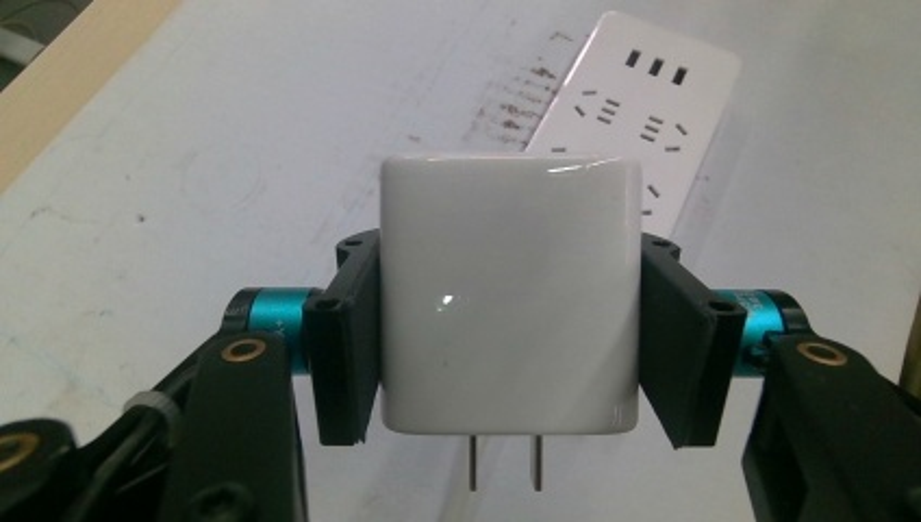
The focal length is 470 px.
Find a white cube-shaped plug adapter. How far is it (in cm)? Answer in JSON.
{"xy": [509, 229], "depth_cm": 8.4}
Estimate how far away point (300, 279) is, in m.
0.26
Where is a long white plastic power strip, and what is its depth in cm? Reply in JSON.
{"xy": [641, 101], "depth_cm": 26.0}
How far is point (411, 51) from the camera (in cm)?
31.7
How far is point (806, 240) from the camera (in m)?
0.26
